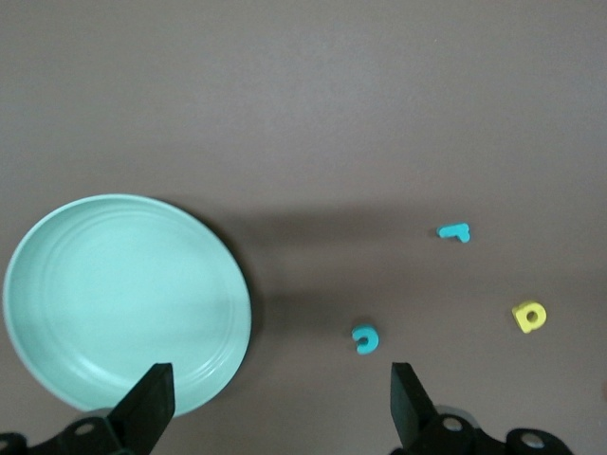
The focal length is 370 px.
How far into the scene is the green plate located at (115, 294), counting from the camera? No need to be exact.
approximately 31 cm
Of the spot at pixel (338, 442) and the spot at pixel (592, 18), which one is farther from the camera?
the spot at pixel (338, 442)
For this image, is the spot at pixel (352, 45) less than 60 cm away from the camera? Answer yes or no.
yes
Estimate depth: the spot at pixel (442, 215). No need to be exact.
approximately 31 cm
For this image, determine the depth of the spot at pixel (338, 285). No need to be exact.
approximately 32 cm
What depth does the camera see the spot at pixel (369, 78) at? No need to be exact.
approximately 29 cm
